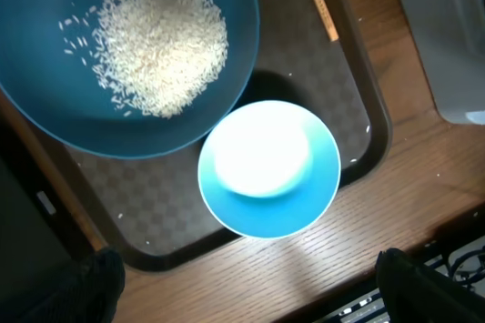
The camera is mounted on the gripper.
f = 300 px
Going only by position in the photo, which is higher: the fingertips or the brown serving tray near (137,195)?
In the photo, the brown serving tray near (137,195) appears higher than the fingertips.
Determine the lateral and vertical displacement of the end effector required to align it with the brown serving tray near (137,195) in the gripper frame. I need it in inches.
The in-plane displacement from the gripper axis to the brown serving tray near (137,195) amounts to 4.3 in to the left and 3.4 in down.
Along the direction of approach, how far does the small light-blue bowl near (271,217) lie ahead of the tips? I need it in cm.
The small light-blue bowl near (271,217): 15.6 cm.
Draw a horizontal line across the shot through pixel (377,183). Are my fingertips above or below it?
The fingertips appear below pixel (377,183) in the shot.
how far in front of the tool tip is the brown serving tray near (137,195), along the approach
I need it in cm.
Approximately 17.3 cm.
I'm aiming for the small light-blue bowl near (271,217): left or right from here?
Should be right.
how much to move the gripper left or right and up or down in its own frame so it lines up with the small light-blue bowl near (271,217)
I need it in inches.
Shift 0.8 in to the right and 3.9 in down.
